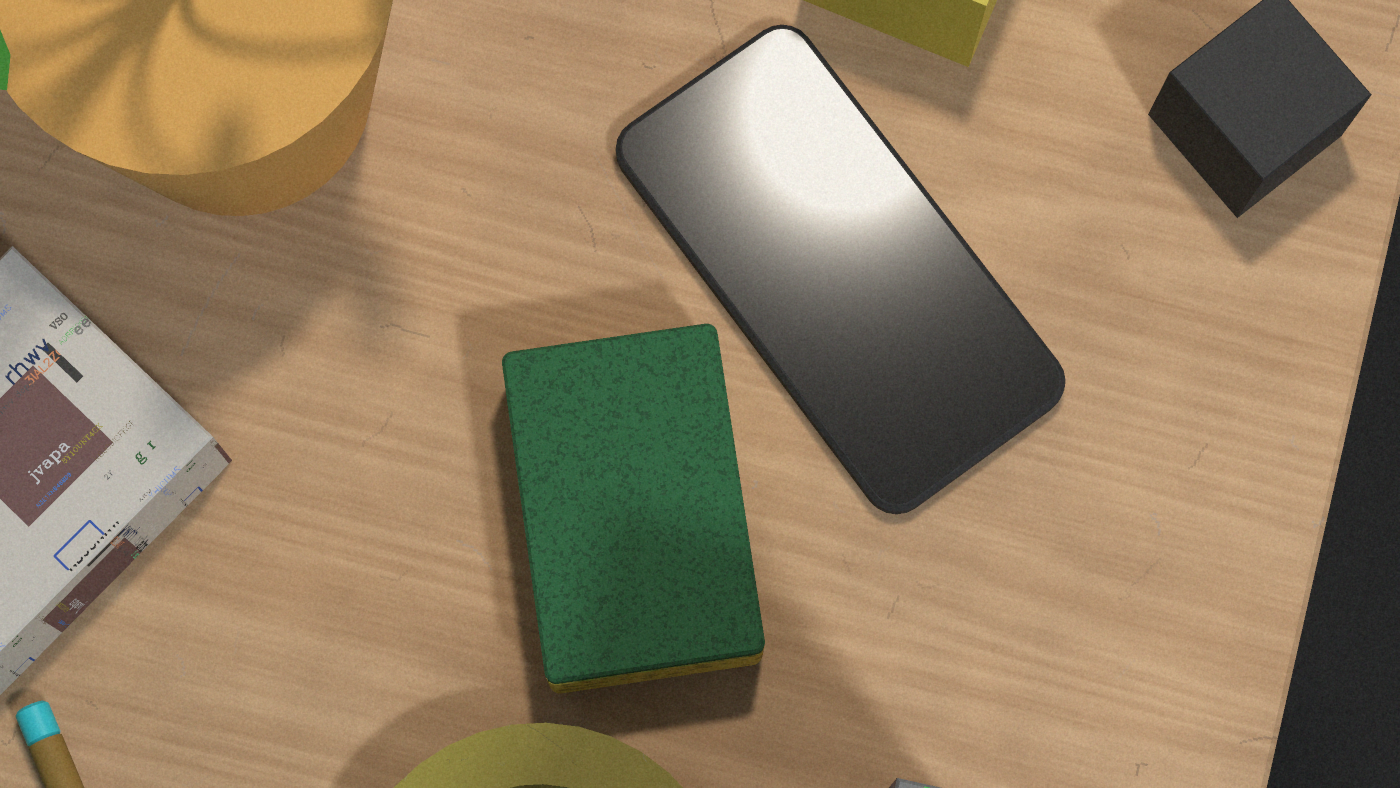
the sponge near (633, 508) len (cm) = 10
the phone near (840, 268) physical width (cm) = 7
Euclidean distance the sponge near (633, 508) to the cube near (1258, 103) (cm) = 22
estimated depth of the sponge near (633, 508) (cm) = 86
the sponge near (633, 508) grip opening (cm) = 6
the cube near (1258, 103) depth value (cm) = 87
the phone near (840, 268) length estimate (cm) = 15
